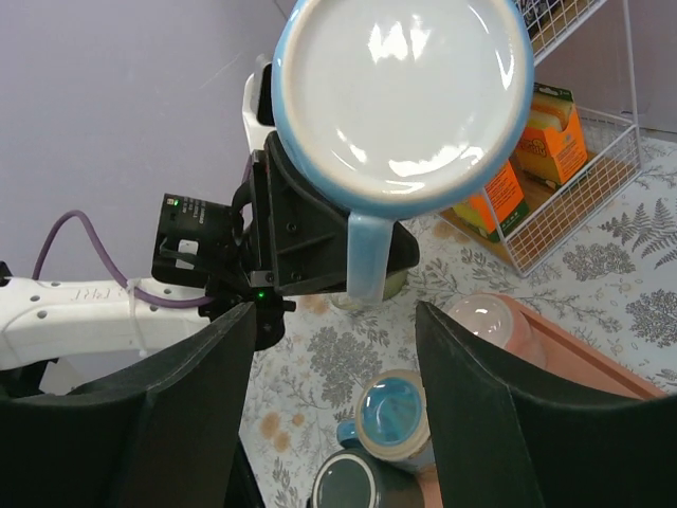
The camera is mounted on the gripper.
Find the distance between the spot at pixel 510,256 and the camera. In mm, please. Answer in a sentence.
In this image, the depth of the spot at pixel 510,256 is roughly 492 mm.
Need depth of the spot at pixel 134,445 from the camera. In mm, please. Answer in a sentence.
The spot at pixel 134,445 sits 62 mm from the camera.
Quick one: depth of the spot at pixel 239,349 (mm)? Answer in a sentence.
The distance between the camera and the spot at pixel 239,349 comes out to 125 mm.
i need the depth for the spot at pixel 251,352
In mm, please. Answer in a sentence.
The spot at pixel 251,352 lies at roughly 143 mm from the camera.
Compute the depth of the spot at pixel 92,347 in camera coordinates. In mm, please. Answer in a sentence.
The spot at pixel 92,347 is at a depth of 358 mm.
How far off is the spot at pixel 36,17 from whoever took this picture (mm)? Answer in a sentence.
The z-distance from the camera to the spot at pixel 36,17 is 546 mm.
